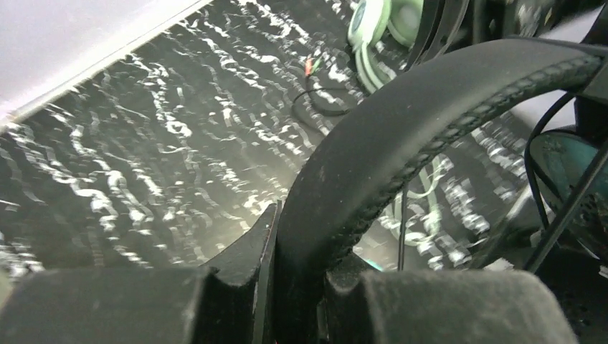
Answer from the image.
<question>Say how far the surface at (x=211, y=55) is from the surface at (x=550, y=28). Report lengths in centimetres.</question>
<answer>51.0</answer>
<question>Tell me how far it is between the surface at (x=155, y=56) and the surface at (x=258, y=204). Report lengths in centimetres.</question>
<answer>33.7</answer>
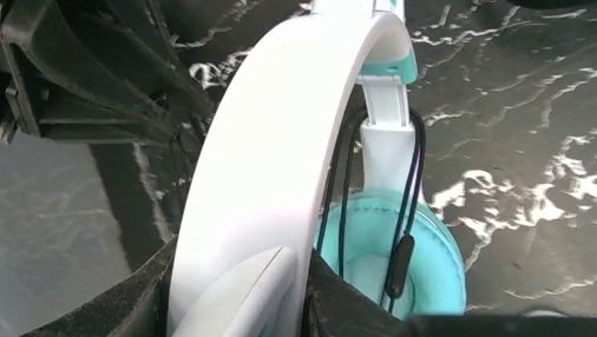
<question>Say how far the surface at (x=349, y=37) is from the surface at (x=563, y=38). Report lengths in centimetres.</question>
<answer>34.8</answer>
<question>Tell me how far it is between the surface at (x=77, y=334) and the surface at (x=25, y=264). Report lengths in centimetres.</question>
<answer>54.9</answer>
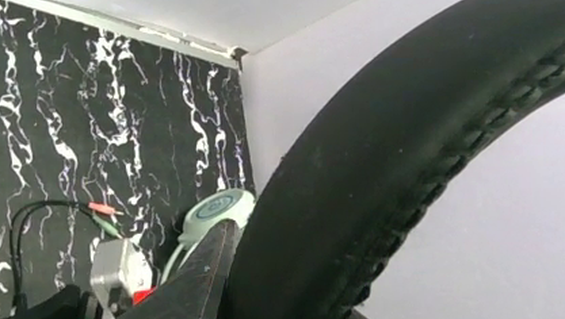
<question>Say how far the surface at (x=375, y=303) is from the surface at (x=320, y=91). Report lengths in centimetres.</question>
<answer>32.1</answer>
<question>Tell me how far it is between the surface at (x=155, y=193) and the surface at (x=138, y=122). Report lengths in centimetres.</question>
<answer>9.6</answer>
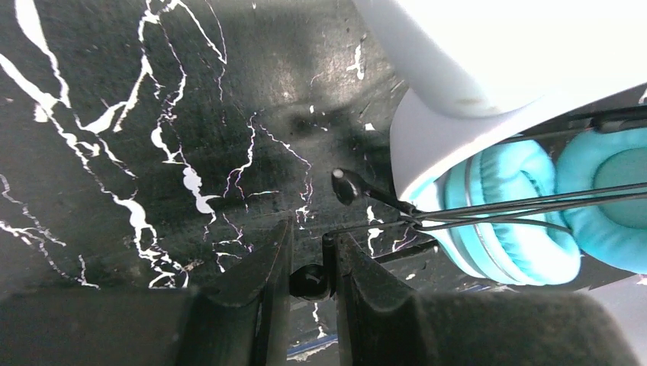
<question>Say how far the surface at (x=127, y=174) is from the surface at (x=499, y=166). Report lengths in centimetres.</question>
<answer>17.4</answer>
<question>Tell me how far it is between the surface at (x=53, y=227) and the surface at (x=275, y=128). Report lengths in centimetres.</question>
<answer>12.0</answer>
